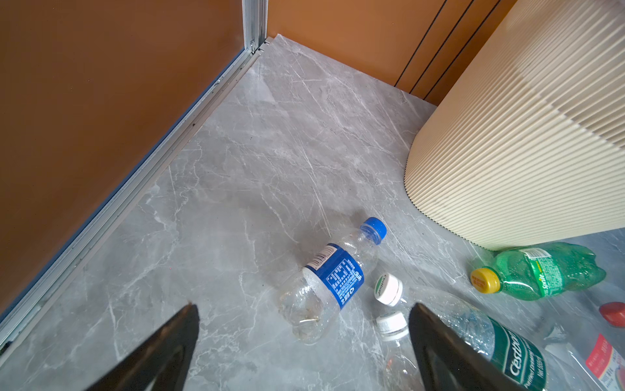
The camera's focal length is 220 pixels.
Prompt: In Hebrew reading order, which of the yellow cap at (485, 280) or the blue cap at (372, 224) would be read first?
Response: the yellow cap

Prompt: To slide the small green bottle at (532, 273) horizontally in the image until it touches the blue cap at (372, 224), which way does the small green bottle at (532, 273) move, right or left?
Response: left

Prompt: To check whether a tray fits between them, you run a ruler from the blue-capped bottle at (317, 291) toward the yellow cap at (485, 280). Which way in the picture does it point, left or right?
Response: right

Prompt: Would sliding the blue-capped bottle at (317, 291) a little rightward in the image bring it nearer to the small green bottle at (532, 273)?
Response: yes

